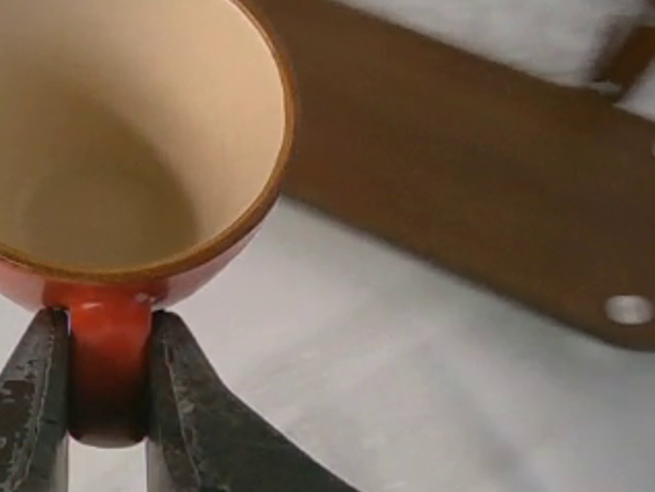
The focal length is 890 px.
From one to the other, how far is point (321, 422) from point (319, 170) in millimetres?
102

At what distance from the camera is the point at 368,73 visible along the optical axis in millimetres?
399

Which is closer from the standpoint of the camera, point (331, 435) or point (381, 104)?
point (331, 435)

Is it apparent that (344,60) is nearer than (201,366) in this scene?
No

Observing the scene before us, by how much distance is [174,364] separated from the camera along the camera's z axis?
11.4cm

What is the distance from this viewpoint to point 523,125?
1.308 ft

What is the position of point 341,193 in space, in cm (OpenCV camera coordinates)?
(0.4, -2.2, 37.5)

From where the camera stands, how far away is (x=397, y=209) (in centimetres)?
37.6

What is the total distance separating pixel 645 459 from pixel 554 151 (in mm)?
125

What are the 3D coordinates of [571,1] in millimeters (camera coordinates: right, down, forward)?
(113, -118, 460)

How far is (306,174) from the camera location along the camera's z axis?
0.377m

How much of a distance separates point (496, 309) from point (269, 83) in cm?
26.5

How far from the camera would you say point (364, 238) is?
398 millimetres

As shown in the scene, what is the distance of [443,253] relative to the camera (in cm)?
37.2

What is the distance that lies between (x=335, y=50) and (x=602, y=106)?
0.370 feet

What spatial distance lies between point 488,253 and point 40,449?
11.91 inches

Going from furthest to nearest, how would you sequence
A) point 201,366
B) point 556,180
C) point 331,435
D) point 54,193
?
1. point 556,180
2. point 331,435
3. point 54,193
4. point 201,366

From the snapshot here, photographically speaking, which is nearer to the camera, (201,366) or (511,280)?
(201,366)

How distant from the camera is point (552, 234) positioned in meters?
0.380

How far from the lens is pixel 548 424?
376 mm

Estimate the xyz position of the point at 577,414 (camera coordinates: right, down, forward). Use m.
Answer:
(0.094, 0.066, 0.379)

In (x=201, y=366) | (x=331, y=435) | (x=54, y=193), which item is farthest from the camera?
(x=331, y=435)

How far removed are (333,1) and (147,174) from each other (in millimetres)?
277
